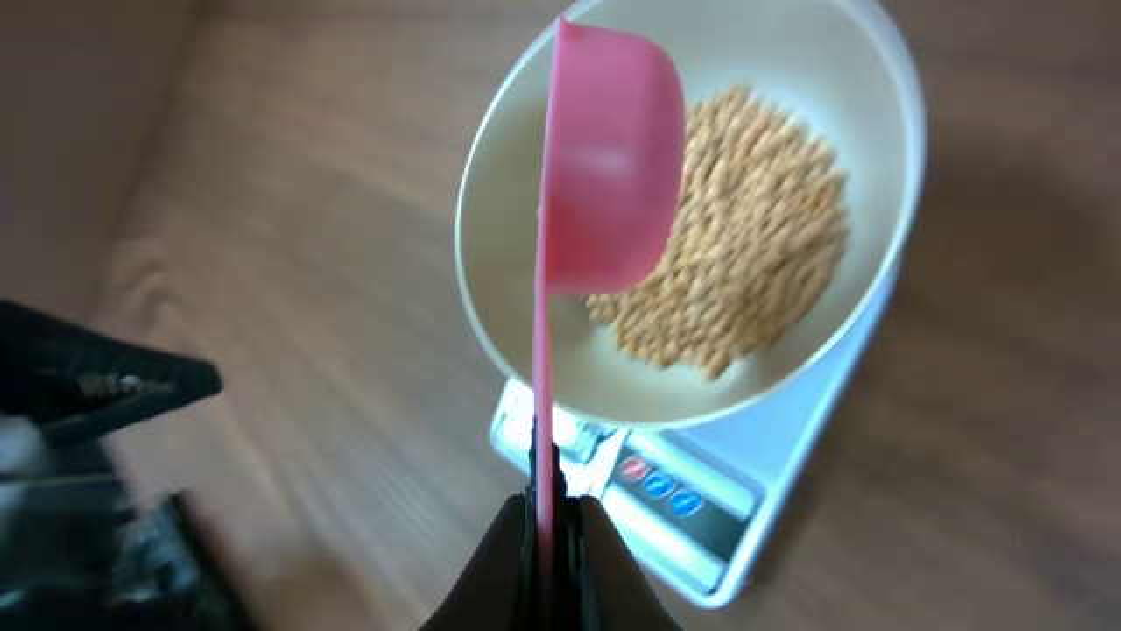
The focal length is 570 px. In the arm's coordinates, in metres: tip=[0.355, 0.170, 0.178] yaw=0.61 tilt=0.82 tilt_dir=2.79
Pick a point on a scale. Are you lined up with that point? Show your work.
Scale: at (690, 484)
Spot straight below the gripper: (765, 473)
Offset right in the picture ≈ -0.033 m
Offset up in the picture ≈ -0.006 m
Picture right, in the arm's axes = (cos(yaw), sin(yaw)) = (cos(0.61), sin(0.61)) = (0.820, 0.573)
Picture up, in the arm's axes = (-sin(yaw), cos(yaw)) = (-0.573, 0.820)
Move = offset right × picture right + offset up × picture up = -0.033 × (0.820, 0.573) + (-0.006) × (-0.573, 0.820) = (-0.024, -0.024) m
Target = tip + move = (0.355, 0.170) + (-0.024, -0.024) = (0.331, 0.146) m
Distance to move = √((-0.024)² + (-0.024)²) = 0.034 m
Lined up (within 0.02 m)? 0.034 ≥ 0.02, so no
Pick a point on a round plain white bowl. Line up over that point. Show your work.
Round plain white bowl: at (815, 51)
Spot straight below the gripper: (765, 473)
Offset right in the picture ≈ 0.038 m
Offset up in the picture ≈ 0.145 m
Picture right, in the arm's axes = (cos(yaw), sin(yaw)) = (cos(0.61), sin(0.61)) = (0.820, 0.573)
Picture up, in the arm's axes = (-sin(yaw), cos(yaw)) = (-0.573, 0.820)
Move = offset right × picture right + offset up × picture up = 0.038 × (0.820, 0.573) + 0.145 × (-0.573, 0.820) = (-0.052, 0.141) m
Target = tip + move = (0.355, 0.170) + (-0.052, 0.141) = (0.303, 0.311) m
Distance to move = √((-0.052)² + 0.141²) = 0.150 m
Already lined up (within 0.02 m)? 0.150 ≥ 0.02, so no
